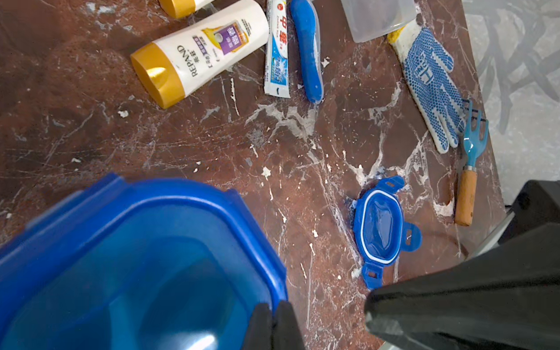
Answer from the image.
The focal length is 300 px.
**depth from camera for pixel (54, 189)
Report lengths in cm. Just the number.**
18.7

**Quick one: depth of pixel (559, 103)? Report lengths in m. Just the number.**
0.558

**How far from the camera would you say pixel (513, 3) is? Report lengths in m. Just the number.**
0.564

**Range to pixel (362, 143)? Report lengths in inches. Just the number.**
14.4

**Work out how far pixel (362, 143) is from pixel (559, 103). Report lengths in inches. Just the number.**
18.3

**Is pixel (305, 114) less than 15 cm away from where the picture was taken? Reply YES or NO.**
NO.

